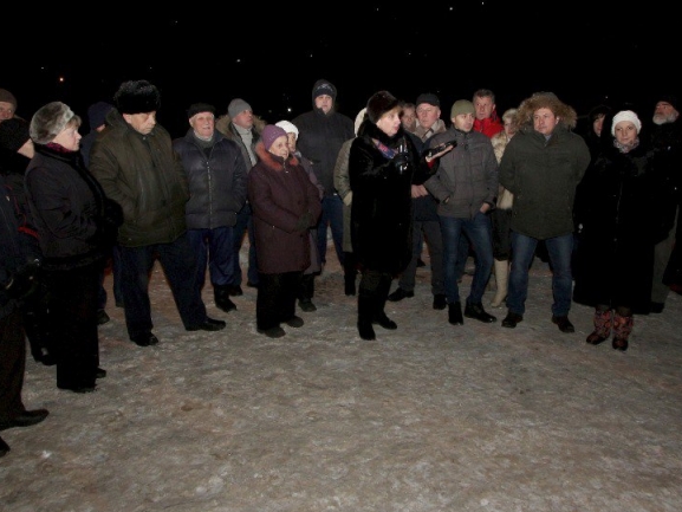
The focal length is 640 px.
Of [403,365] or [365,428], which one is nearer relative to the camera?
[365,428]

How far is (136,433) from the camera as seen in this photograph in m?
4.33

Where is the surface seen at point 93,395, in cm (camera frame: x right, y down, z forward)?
(-183, 103, 491)

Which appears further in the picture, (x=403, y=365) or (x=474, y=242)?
(x=474, y=242)

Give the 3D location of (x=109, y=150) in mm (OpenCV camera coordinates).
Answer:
(-1871, -859, 5249)

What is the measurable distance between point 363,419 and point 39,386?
2.54 meters

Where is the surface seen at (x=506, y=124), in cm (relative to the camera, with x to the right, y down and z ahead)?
(204, -162, 770)

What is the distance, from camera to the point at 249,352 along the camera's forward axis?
5.66 m

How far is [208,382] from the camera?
5081 mm

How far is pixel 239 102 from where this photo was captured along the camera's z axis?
751 cm

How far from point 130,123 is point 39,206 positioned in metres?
1.16

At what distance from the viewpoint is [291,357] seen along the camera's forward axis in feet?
18.2

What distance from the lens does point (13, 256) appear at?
4.02 meters

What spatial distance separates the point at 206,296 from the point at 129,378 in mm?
2204

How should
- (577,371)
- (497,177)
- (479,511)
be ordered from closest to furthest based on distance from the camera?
(479,511)
(577,371)
(497,177)

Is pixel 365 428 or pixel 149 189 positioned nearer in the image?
pixel 365 428

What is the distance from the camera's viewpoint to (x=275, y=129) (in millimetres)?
5646

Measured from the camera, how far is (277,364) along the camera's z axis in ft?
17.7

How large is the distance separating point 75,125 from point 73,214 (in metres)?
0.64

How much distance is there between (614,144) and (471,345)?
2.19 meters

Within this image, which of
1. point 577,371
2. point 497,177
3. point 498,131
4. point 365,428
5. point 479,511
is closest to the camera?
point 479,511

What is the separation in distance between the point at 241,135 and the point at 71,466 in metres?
4.31

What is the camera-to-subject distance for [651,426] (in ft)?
14.2
